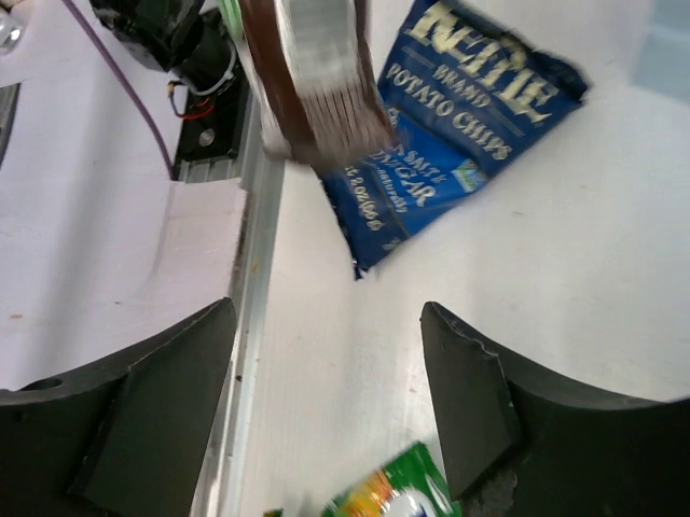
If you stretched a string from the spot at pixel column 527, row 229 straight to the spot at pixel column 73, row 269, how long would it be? 50.4 cm
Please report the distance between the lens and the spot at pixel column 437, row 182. 29.3 cm
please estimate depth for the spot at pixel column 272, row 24 12.3 cm
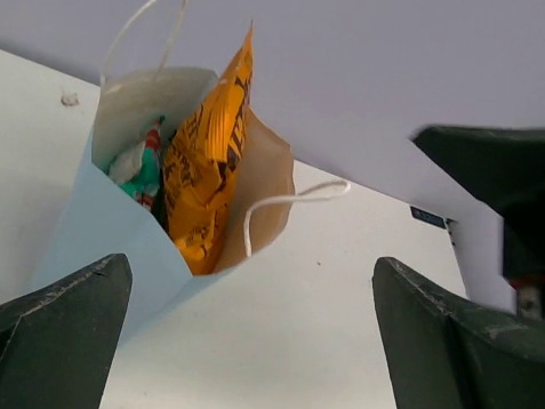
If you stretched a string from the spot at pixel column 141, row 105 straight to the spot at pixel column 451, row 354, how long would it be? 39.4 cm
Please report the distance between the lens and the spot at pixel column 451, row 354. 8.6 cm
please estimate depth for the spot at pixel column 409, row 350 11.0 cm
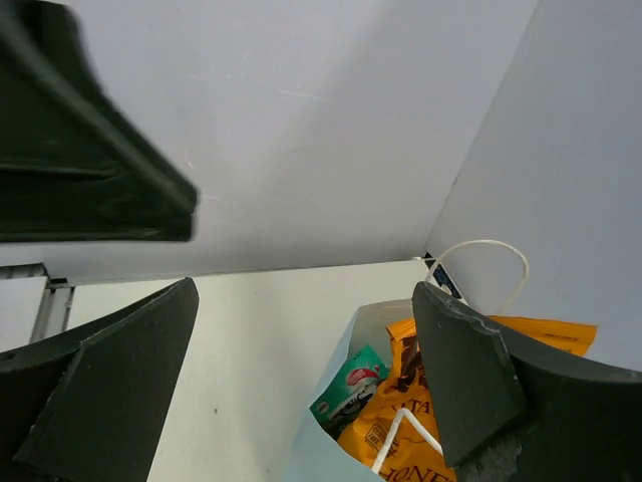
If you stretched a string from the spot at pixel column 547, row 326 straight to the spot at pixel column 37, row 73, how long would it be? 35.6 cm
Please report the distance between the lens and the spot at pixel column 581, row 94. 52.2 cm
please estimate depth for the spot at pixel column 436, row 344 12.3 cm
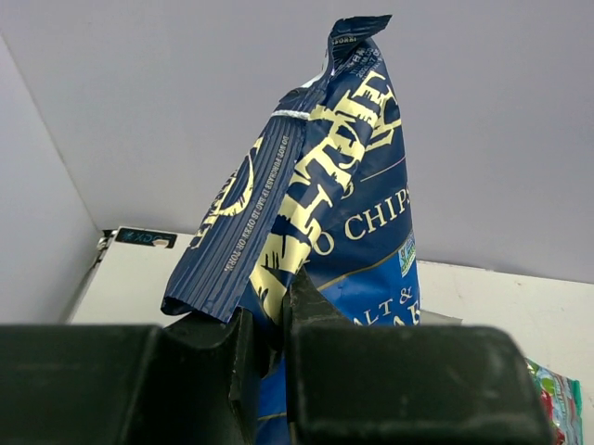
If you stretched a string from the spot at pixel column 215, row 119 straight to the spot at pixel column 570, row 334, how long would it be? 69.6 cm
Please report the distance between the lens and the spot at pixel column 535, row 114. 46.2 cm
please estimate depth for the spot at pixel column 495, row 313 64.5 cm
